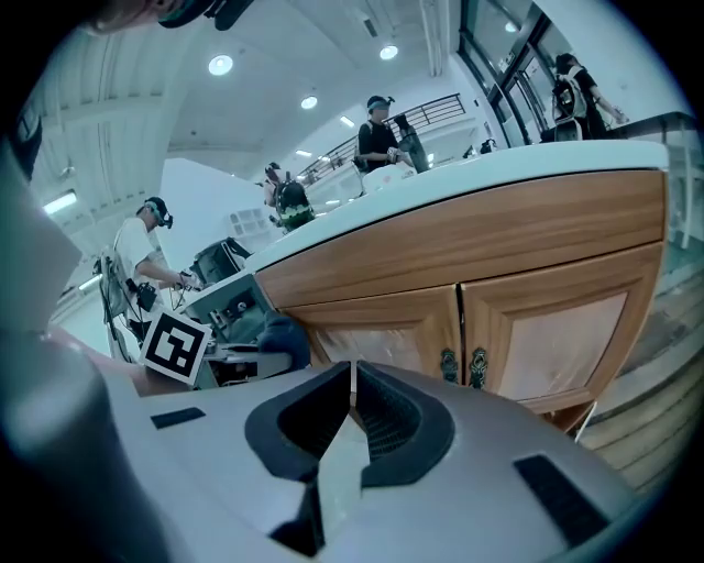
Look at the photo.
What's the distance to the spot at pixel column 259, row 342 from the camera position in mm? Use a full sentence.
Looking through the camera, the spot at pixel column 259, row 342 is about 219 mm away.
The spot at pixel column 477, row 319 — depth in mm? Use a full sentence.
Measured from the camera, the spot at pixel column 477, row 319 is 137 mm away.
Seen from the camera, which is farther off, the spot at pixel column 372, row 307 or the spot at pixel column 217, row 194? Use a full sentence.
Of the spot at pixel column 372, row 307 and the spot at pixel column 217, row 194, the more distant from the viewpoint is the spot at pixel column 217, row 194.
